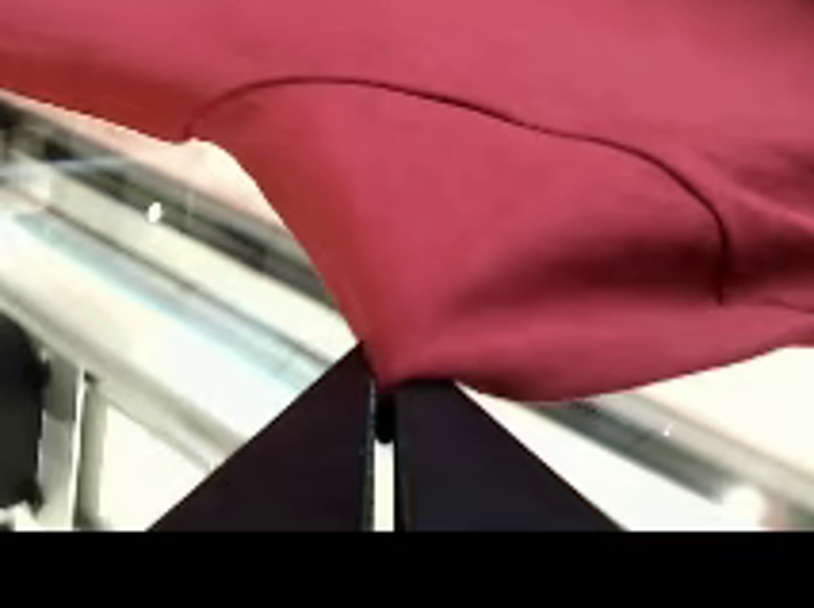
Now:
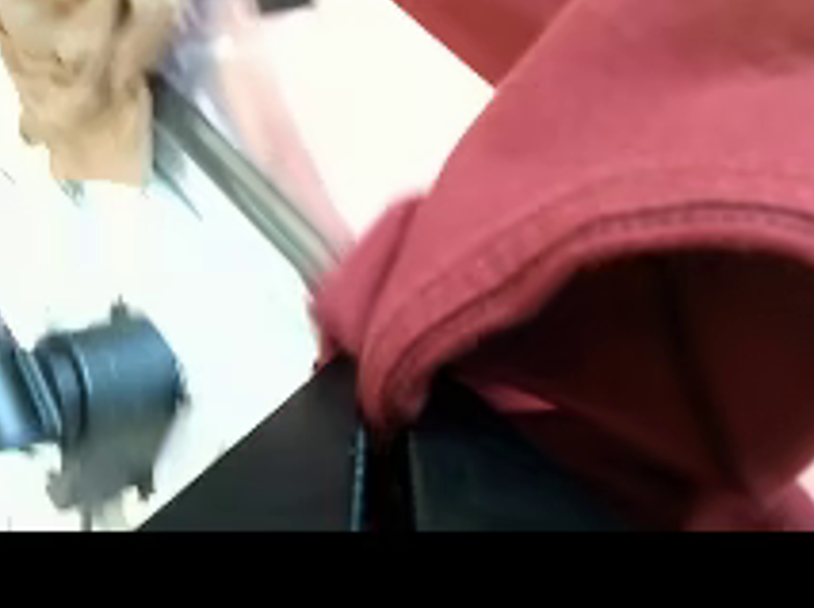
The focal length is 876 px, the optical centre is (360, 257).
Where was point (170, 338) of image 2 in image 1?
[22, 318]
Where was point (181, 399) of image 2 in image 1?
[46, 376]
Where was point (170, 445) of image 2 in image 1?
[47, 433]
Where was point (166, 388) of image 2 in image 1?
[26, 366]
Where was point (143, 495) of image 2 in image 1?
[36, 505]
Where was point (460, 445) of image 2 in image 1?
on the gripper
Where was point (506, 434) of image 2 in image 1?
on the gripper
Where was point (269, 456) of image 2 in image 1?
on the gripper
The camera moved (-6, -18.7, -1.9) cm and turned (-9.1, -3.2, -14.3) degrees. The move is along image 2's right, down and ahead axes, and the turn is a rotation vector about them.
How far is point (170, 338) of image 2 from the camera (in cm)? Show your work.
Match in image 1: (22, 318)
Lens distortion: small
Corrected for the turn = (22, 318) rotated by (9.1, 3.2, 14.3) degrees = (87, 101)
Parallax in y = 101 - 338 = -237 px
Pixels from centre = 101 - 257 = -156 px
Depth = (focal length × move down - pixels from centre × move ahead) / parallax = (876 × (-18.7) - (-156) × (-1.9)) / (-237) = (-16381.2 - 296.4) / (-237) = -16677.6 / (-237) = 70.4 cm
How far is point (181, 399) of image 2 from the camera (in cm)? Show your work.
Match in image 1: (46, 376)
Lens distortion: small
Corrected for the turn = (46, 376) rotated by (9.1, 3.2, 14.3) degrees = (98, 163)
Parallax in y = 163 - 399 = -236 px
Pixels from centre = 163 - 257 = -94 px
Depth = (focal length × move down - pixels from centre × move ahead) / parallax = (876 × (-18.7) - (-94) × (-1.9)) / (-236) = (-16381.2 - 178.6) / (-236) = -16559.8 / (-236) = 70.2 cm
